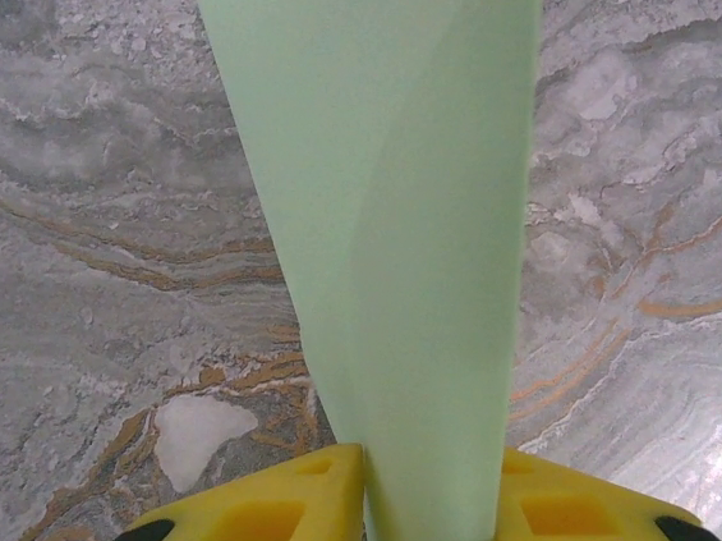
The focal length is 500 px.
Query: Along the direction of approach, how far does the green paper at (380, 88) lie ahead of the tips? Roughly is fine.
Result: Something like 0.02 metres.
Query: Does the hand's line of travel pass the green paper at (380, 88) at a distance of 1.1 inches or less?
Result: No.
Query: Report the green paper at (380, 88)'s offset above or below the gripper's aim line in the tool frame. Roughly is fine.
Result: The gripper should go 0.06 metres up.
